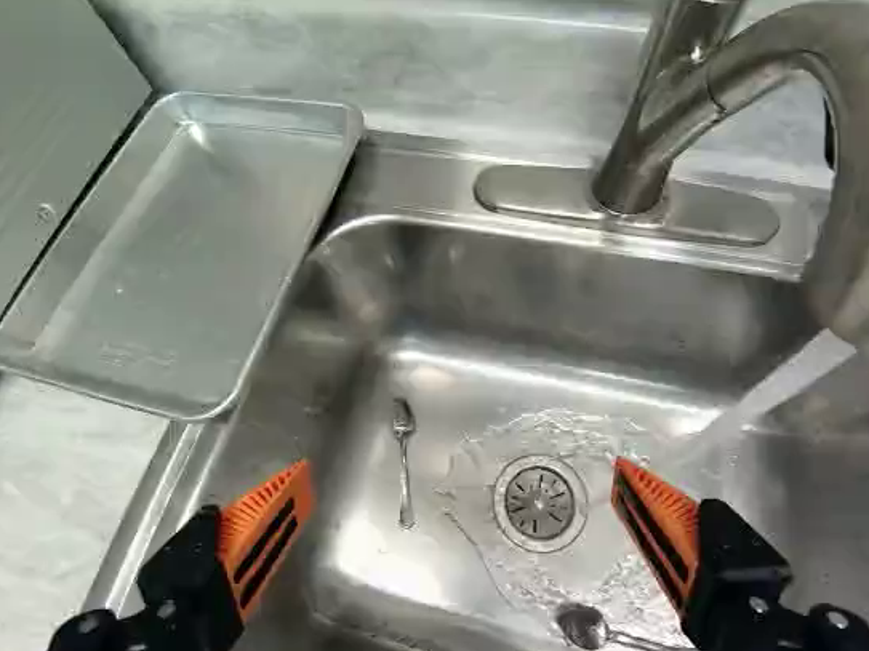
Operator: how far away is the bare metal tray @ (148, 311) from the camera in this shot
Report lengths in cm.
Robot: 30.0 centimetres
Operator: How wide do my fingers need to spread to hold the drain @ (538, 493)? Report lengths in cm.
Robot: 10.6 centimetres
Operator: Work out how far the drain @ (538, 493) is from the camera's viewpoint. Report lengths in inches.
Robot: 17.5 inches
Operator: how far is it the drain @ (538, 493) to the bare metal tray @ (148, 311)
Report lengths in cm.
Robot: 41.9 centimetres
